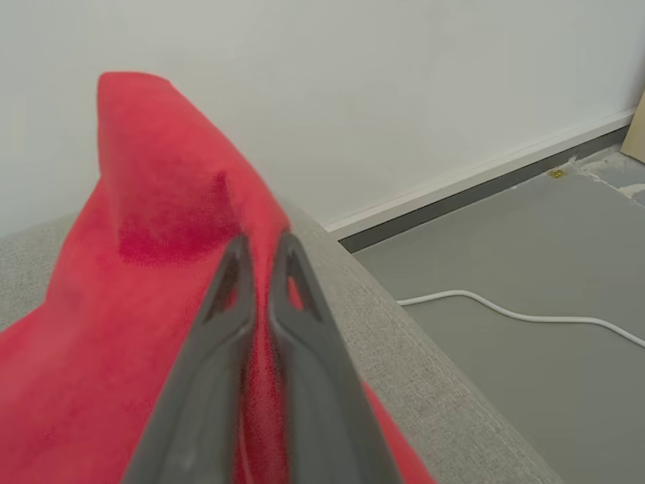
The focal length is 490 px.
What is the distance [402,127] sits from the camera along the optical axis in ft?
2.103

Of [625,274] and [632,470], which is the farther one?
[625,274]

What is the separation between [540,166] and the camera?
0.822 m

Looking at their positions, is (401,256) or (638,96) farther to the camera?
(638,96)

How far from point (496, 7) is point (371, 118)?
193mm

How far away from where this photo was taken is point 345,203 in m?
0.683

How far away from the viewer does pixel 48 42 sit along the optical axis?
0.364 metres

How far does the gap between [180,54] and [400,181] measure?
38.4cm

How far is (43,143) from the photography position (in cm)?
42.3

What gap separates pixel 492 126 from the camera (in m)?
0.730

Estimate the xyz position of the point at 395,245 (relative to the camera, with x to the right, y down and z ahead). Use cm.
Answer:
(10.3, 0.5, 71.8)

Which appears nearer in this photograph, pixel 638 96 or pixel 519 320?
pixel 519 320

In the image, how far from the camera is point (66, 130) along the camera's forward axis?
0.425 metres

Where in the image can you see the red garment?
(42, 396)

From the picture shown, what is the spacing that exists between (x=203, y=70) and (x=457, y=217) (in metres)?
0.463

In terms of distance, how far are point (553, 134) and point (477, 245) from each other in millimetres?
262

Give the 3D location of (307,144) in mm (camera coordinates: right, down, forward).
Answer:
(-18, -117, 581)

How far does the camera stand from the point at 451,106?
65.8 centimetres
